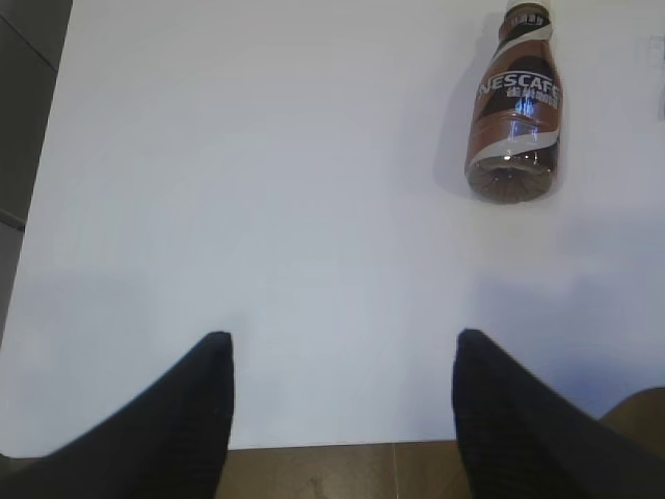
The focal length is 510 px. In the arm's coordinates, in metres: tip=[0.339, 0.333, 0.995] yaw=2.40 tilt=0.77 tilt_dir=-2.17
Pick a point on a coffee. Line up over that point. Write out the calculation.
Coffee: at (514, 103)
Spot straight below the gripper: (386, 417)
Offset right in the picture ≈ 0.090 m
Offset up in the picture ≈ 0.187 m
Picture right, in the arm's axes = (cos(yaw), sin(yaw)) = (cos(2.40), sin(2.40)) = (-0.737, 0.675)
Picture up, in the arm's axes = (-sin(yaw), cos(yaw)) = (-0.675, -0.737)
Move = offset right × picture right + offset up × picture up = 0.090 × (-0.737, 0.675) + 0.187 × (-0.675, -0.737) = (-0.193, -0.077) m
New position = tip + move = (0.339, 0.333) + (-0.193, -0.077) = (0.146, 0.256) m
Length of the move = √((-0.193)² + (-0.077)²) = 0.208 m
Lined up already (within 0.02 m)? 0.208 ≥ 0.02, so no
